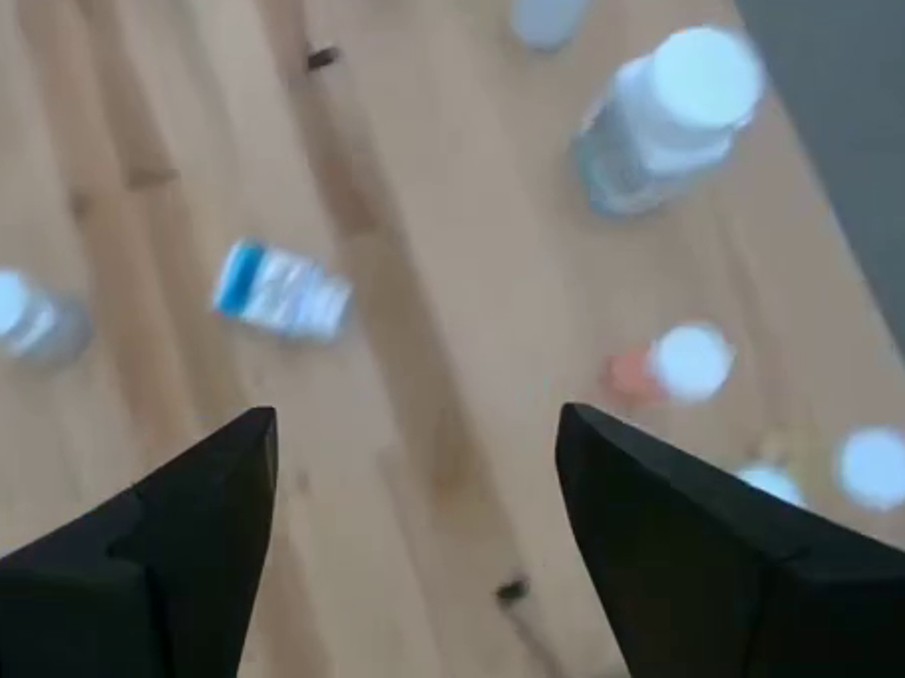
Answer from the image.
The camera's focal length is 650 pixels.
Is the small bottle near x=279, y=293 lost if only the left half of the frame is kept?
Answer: No
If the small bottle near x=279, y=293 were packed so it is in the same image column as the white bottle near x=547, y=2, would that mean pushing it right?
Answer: Yes
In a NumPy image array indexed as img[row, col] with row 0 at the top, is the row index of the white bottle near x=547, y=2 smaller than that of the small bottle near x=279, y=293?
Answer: Yes
